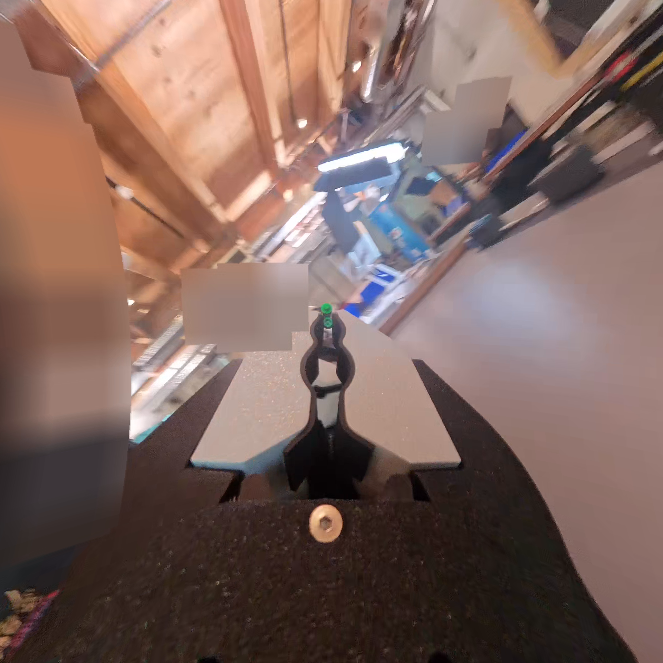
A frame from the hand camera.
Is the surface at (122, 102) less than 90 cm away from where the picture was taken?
No
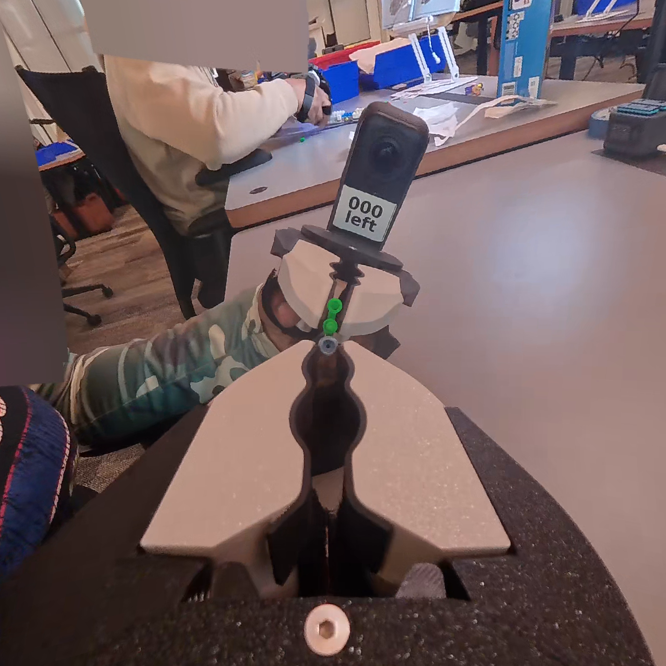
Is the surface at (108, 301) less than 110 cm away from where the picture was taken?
No
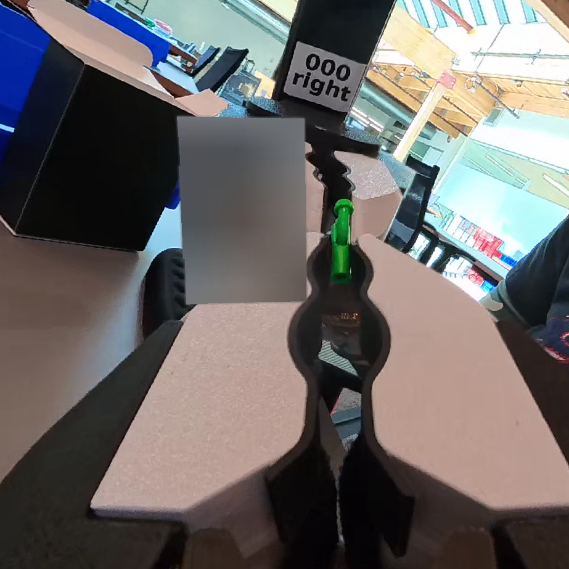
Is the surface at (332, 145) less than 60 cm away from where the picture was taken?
Yes
